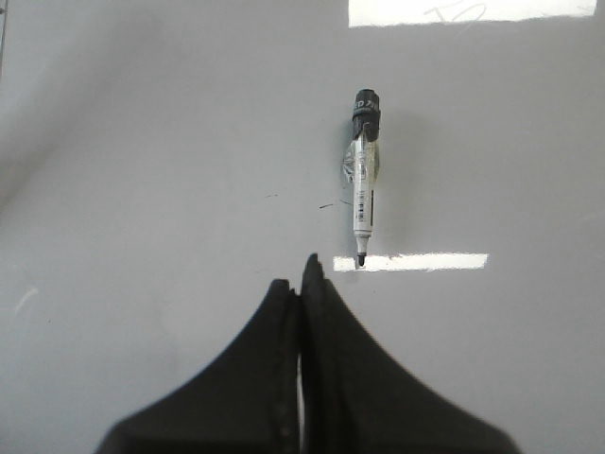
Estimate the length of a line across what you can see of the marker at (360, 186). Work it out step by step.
Physical span ≈ 13.4 cm
Edge pixels: (359, 262), (362, 90)
Apparent span = sqrt((362 - 359)^2 + (262 - 90)^2) = 172 px
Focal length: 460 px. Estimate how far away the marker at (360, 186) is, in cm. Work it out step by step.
Depth = focal length * physical span / apparent span = 460 * 13.4 / 172 = 35.8 cm
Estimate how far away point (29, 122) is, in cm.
39.3
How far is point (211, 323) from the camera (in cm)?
35.9
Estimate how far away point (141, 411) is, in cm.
6.1
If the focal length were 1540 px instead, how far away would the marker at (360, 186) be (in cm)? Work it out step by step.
Depth = focal length * physical span / apparent span = 1540 * 13.4 / 172 = 120.0 cm
